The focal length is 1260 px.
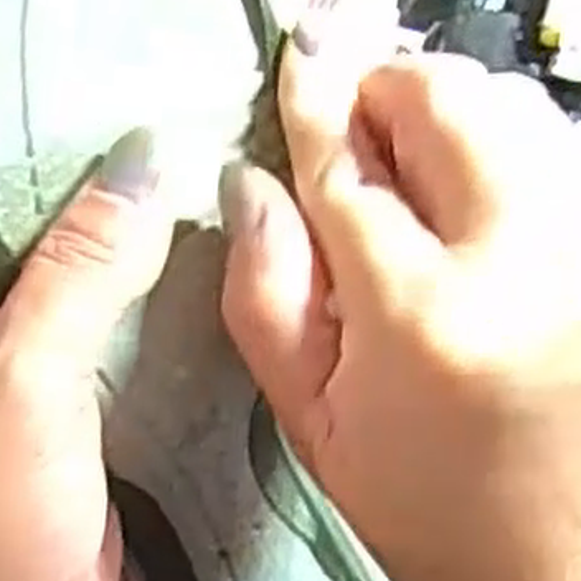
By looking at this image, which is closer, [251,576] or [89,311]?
[89,311]

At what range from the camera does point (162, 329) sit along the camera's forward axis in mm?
271

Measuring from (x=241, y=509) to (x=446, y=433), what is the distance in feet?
0.374

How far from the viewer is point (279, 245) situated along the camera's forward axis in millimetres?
252

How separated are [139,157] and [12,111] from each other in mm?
28

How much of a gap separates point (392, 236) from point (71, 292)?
62 mm

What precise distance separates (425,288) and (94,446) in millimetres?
70

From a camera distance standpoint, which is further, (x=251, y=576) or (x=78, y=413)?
(x=251, y=576)

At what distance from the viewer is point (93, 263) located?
0.245 metres

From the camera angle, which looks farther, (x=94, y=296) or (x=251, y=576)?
(x=251, y=576)

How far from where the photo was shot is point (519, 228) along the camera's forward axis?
240 millimetres

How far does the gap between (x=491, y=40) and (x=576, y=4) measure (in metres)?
0.027

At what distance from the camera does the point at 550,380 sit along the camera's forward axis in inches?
9.13

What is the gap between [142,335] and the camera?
0.885ft

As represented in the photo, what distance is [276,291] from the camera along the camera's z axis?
0.819 ft

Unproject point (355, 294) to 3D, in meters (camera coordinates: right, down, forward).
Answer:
(0.012, 0.001, 0.245)

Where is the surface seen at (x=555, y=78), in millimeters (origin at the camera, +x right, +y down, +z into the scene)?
(78, -63, 395)

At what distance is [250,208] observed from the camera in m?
0.256

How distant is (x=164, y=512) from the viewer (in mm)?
310

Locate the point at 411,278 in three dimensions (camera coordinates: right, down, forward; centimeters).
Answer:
(2.2, -0.2, 23.7)

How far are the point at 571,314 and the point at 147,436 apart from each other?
3.85 inches
